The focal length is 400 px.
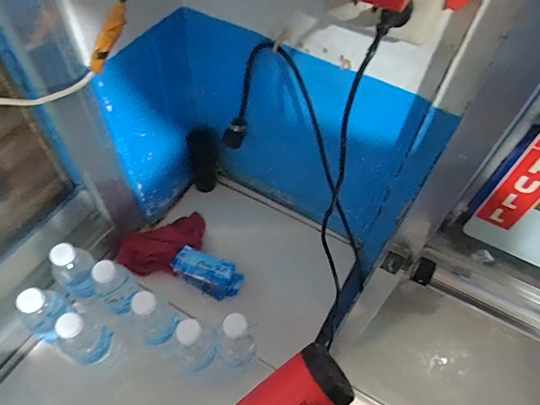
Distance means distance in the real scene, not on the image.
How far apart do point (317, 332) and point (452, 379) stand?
3.537 ft

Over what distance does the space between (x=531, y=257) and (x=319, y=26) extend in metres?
0.436

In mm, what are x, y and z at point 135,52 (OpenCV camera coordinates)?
(-198, -220, 581)

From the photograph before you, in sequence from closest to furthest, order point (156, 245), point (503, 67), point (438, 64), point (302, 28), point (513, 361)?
point (438, 64)
point (302, 28)
point (503, 67)
point (156, 245)
point (513, 361)

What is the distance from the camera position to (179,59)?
700 millimetres

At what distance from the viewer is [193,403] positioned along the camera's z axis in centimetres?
63.7

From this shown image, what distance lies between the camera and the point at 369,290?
5.012 feet

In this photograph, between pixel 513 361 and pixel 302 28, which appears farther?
pixel 513 361

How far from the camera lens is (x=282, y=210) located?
2.825ft

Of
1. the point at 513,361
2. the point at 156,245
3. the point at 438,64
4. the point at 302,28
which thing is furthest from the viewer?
the point at 513,361

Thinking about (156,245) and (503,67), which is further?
(156,245)

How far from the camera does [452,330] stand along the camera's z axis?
148.0 centimetres

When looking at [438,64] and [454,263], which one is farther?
[454,263]

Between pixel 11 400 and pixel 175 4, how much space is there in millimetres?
680

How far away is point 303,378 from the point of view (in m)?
0.400

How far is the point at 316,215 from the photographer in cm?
83.5

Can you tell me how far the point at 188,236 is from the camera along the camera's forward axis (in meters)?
0.786

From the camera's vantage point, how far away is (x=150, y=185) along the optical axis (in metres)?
0.756

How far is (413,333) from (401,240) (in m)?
1.008

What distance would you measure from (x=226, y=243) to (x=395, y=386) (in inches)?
45.99

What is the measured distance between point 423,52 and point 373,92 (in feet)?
0.336

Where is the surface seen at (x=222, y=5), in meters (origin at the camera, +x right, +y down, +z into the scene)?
(-0.069, -0.289, 0.582)

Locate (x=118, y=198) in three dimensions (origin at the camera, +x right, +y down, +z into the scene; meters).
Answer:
(-0.274, -0.008, 0.717)
